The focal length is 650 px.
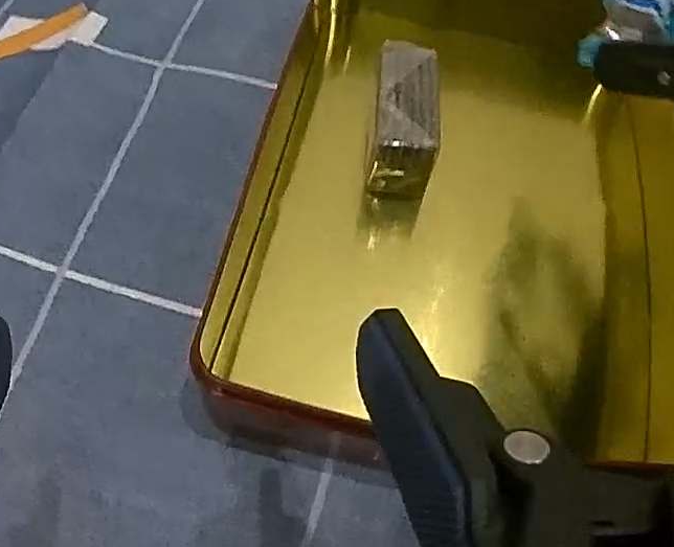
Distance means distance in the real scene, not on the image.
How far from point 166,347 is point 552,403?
0.15 m

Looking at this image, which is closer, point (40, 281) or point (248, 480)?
point (248, 480)

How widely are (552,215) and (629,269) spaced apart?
0.04 metres

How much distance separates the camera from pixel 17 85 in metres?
0.30

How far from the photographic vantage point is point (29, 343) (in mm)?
235

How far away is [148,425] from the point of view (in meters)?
0.23

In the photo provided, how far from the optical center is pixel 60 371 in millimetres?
232

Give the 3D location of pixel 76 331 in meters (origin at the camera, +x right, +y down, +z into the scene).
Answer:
(-0.101, 0.025, 0.240)

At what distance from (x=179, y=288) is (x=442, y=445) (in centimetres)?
18.6

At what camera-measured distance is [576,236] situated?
0.28 m

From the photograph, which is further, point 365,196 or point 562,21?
point 562,21

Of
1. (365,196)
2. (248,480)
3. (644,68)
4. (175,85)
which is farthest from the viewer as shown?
(175,85)

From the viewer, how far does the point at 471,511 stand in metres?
0.08

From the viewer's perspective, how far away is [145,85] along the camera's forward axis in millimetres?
301

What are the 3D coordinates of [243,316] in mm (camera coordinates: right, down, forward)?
(-35, 17, 245)

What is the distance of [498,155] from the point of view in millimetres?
297

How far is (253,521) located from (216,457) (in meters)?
0.03

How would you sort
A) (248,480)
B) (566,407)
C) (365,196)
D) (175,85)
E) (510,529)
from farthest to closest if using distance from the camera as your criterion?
(175,85) → (365,196) → (566,407) → (248,480) → (510,529)

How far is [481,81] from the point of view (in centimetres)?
31.9

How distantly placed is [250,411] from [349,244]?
92mm

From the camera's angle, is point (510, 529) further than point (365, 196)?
No

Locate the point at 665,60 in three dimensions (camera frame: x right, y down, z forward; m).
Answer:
(0.106, -0.059, 0.175)

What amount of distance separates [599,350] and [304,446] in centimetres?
12.6
